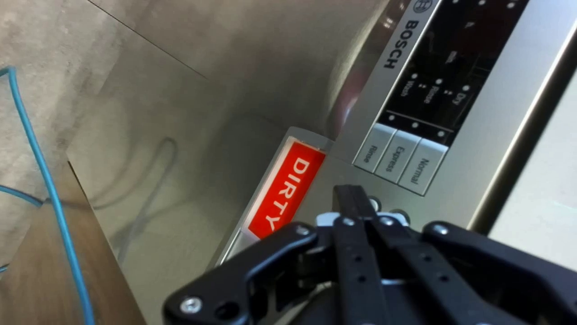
When the display at 446,63 and the red DIRTY sign at 287,188 are compared by camera distance, the farther is the red DIRTY sign.
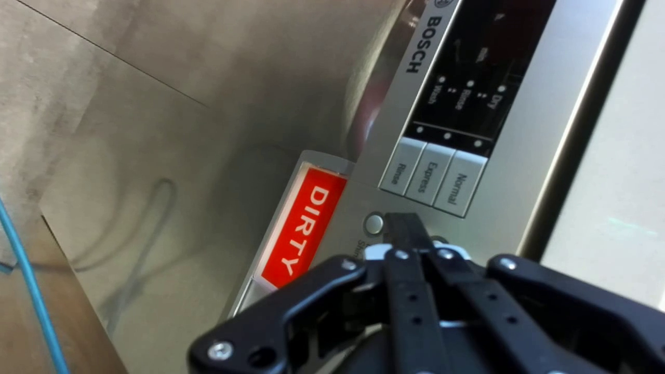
When the red DIRTY sign at 304,229 and the round silver button at 374,224 are compared by camera distance, the farther is the red DIRTY sign.
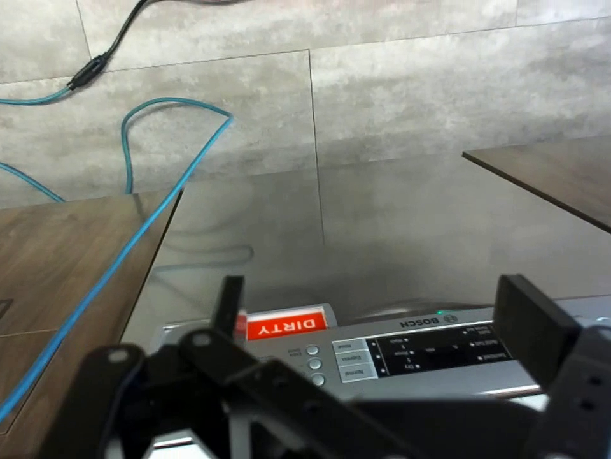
When the surface at 116,407 and the red DIRTY sign at 286,325 are compared by camera distance, the farther is the red DIRTY sign at 286,325.
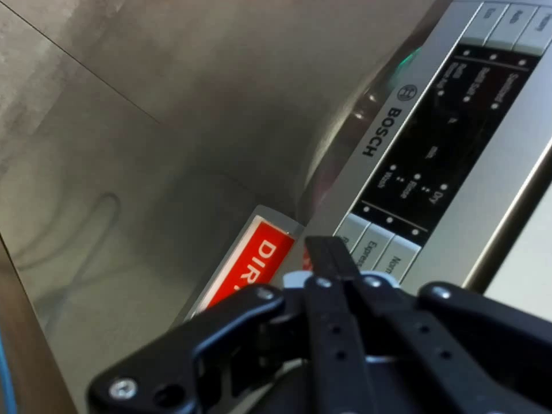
When the DIRTY label at 253,257 and the display at 445,126 are compared by camera distance, the farther is the DIRTY label.
